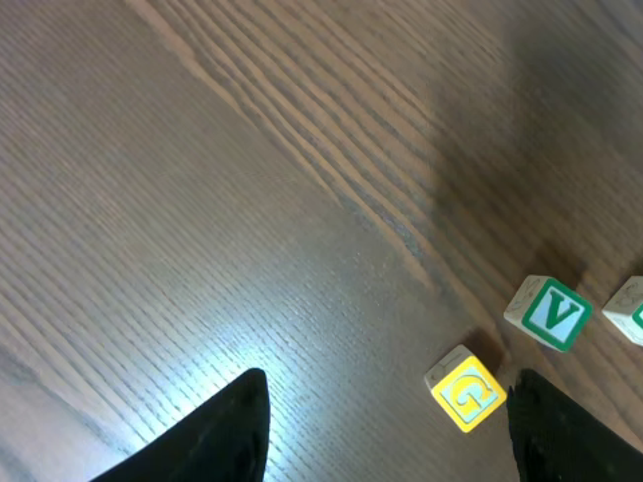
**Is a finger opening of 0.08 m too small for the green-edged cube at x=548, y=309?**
No

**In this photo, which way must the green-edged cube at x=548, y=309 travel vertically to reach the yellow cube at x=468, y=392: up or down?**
down

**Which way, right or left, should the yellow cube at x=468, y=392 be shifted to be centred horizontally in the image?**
left

